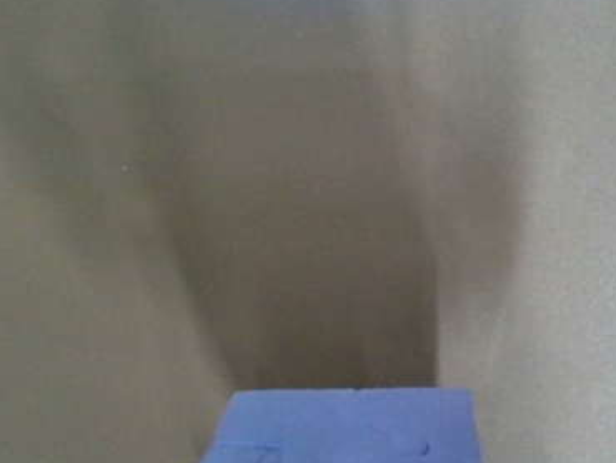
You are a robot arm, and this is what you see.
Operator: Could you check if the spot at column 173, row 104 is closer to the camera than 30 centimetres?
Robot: Yes.
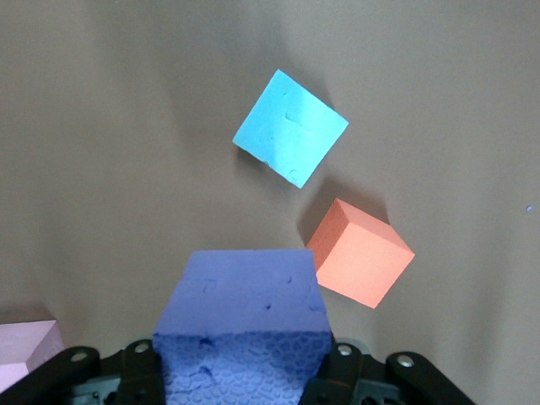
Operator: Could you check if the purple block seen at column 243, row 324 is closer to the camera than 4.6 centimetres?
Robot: No.
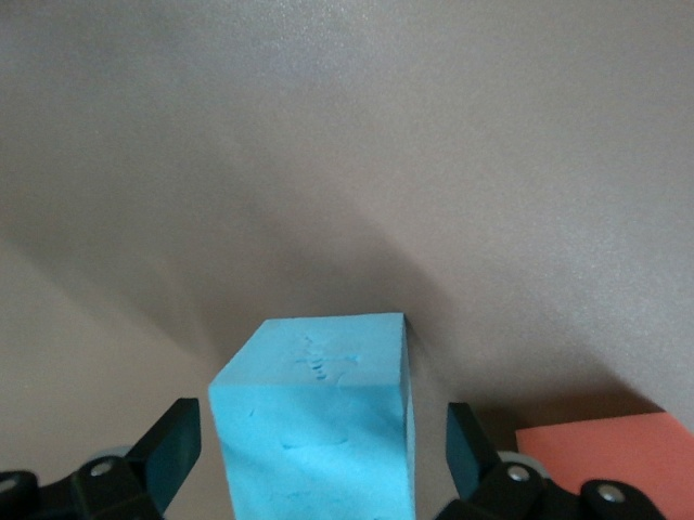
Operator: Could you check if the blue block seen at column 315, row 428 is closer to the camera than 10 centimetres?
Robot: No.
